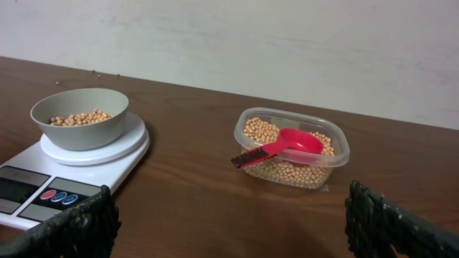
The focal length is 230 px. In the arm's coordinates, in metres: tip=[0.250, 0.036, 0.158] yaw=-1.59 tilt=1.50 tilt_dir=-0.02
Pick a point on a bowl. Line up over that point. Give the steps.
Bowl: pixel (84, 137)
Going straight down, the gripper lands: below the picture
Offset right in the picture ≈ -0.175 m
Offset up in the picture ≈ 0.183 m
Picture right, in the arm's axes = (cos(yaw), sin(yaw)) = (cos(-1.59), sin(-1.59)) = (-0.019, -1.000)
Picture up, in the arm's axes = (-sin(yaw), cos(yaw)) = (1.000, -0.019)
Move = offset right × picture right + offset up × picture up = -0.175 × (-0.019, -1.000) + 0.183 × (1.000, -0.019) = (0.186, 0.172) m
Goal = tip + move = (0.250, 0.036) + (0.186, 0.172) = (0.436, 0.208) m
Distance to move = √(0.186² + 0.172²) = 0.253 m
Lined up before moving (within 0.02 m)? 0.253 ≥ 0.02, so no
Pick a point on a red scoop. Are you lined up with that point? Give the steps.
Red scoop: pixel (295, 140)
Going straight down, the gripper lands: below the picture
Offset right in the picture ≈ 0.106 m
Offset up in the picture ≈ 0.224 m
Picture right, in the arm's axes = (cos(yaw), sin(yaw)) = (cos(-1.59), sin(-1.59)) = (-0.019, -1.000)
Picture up, in the arm's axes = (-sin(yaw), cos(yaw)) = (1.000, -0.019)
Move = offset right × picture right + offset up × picture up = 0.106 × (-0.019, -1.000) + 0.224 × (1.000, -0.019) = (0.222, -0.110) m
Goal = tip + move = (0.250, 0.036) + (0.222, -0.110) = (0.472, -0.074) m
Distance to move = √(0.222² + (-0.110)²) = 0.248 m
Lined up (within 0.02 m)? 0.248 ≥ 0.02, so no
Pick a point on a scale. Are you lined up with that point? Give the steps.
Scale: pixel (51, 176)
Going straight down, the gripper lands: below the picture
Offset right in the picture ≈ -0.215 m
Offset up in the picture ≈ 0.160 m
Picture right, in the arm's axes = (cos(yaw), sin(yaw)) = (cos(-1.59), sin(-1.59)) = (-0.019, -1.000)
Picture up, in the arm's axes = (-sin(yaw), cos(yaw)) = (1.000, -0.019)
Move = offset right × picture right + offset up × picture up = -0.215 × (-0.019, -1.000) + 0.160 × (1.000, -0.019) = (0.164, 0.212) m
Goal = tip + move = (0.250, 0.036) + (0.164, 0.212) = (0.414, 0.248) m
Distance to move = √(0.164² + 0.212²) = 0.268 m
Lined up (within 0.02 m)? 0.268 ≥ 0.02, so no
